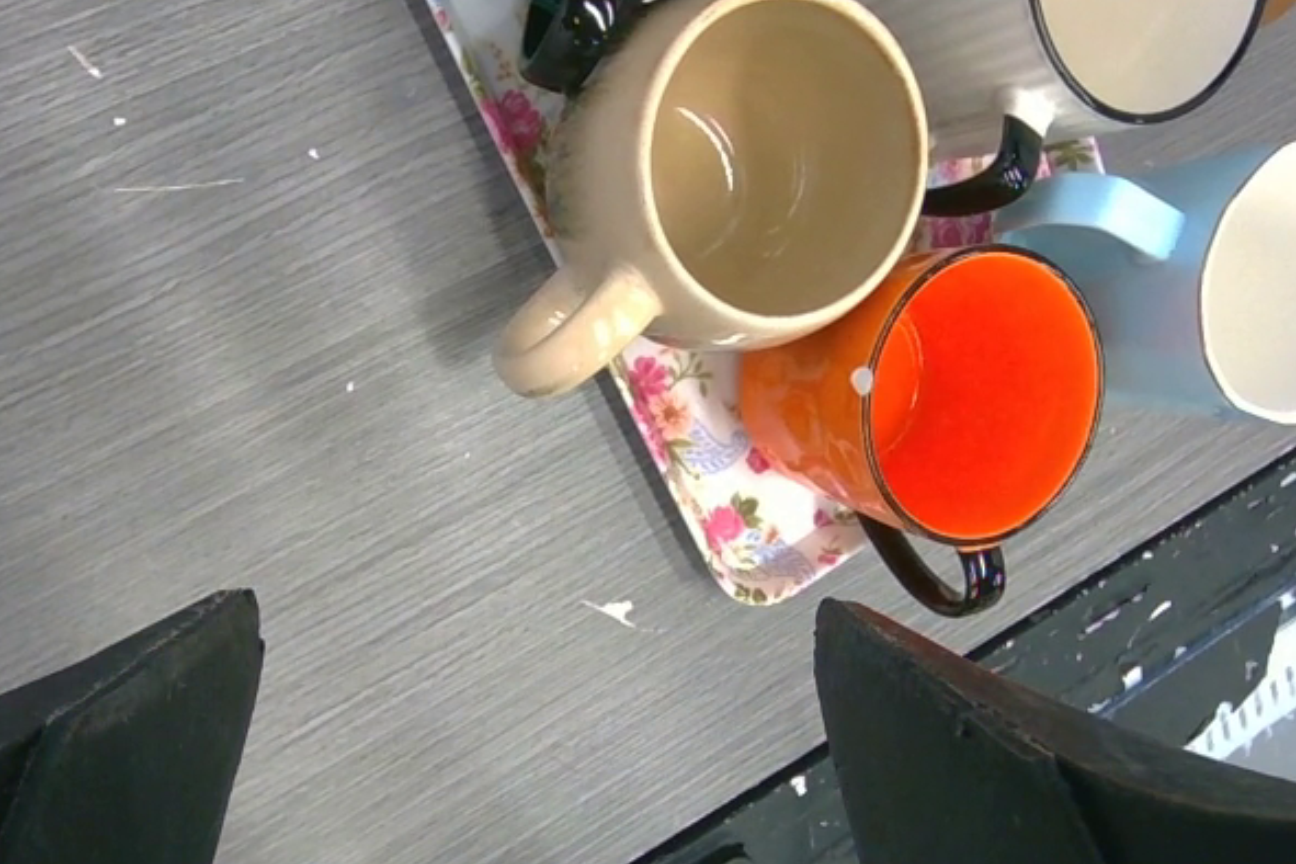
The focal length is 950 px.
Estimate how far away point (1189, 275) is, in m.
0.265
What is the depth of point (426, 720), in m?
0.343
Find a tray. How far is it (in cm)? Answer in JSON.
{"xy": [772, 536], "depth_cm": 36.6}
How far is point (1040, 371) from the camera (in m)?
0.300
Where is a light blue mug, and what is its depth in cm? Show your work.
Location: (1231, 253)
Edges: (1193, 161), (1232, 414)
Apparent size = sqrt((1232 - 1193)^2 + (414 - 161)^2) = 256 px
Physical size ≈ 7.5 cm
Distance from the camera = focal length * physical size / apparent size = 950 * 7.5 / 256 = 27.8 cm
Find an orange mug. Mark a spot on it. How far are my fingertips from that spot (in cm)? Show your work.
Where the fingertips would meet: at (534, 613), depth ≈ 14.9 cm
Orange mug: at (922, 406), depth ≈ 35.3 cm
Forward = object depth - fingertip depth = 35.3 - 14.9 = 20.4 cm
Right of the fingertips ≈ 14.1 cm
Down from the fingertips ≈ -5.2 cm
Distance = sqrt(forward^2 + right^2 + down^2) = sqrt(20.4^2 + 14.1^2 + (-5.2)^2) = 25.3 cm
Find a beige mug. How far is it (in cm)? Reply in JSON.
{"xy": [733, 187], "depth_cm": 31.2}
